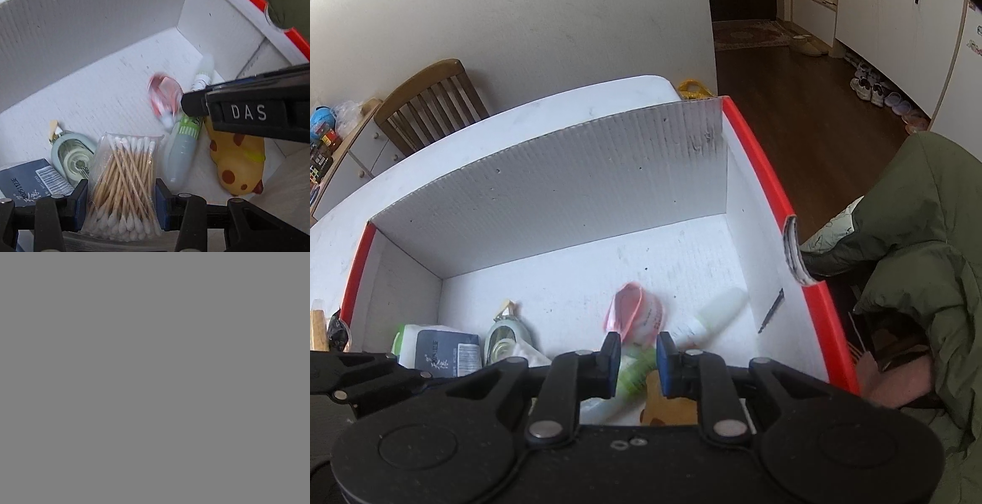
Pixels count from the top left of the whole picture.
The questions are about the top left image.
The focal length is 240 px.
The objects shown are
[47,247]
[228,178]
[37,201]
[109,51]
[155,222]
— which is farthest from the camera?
[109,51]

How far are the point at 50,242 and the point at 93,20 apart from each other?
6.73 inches

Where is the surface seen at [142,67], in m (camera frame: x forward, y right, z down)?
(0.235, -0.012, -0.059)

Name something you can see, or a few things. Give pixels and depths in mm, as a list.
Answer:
- swab bag [123,170]: 144 mm
- box [27,42]: 150 mm

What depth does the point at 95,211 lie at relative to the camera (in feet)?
0.421

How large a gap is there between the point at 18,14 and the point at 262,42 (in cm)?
18.8

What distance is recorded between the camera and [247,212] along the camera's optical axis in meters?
0.089

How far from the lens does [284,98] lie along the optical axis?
7.8 cm

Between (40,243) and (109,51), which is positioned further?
(109,51)

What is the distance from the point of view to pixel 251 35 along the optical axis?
0.186m

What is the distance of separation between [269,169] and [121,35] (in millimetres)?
196

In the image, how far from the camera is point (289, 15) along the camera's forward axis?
1.220ft

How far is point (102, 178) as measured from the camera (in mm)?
140

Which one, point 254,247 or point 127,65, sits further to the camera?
point 127,65

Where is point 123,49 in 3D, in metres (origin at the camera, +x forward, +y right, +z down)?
(0.239, -0.031, -0.080)

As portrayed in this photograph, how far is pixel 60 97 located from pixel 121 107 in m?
0.057

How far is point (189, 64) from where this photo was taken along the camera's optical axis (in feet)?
0.816

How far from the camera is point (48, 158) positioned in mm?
182
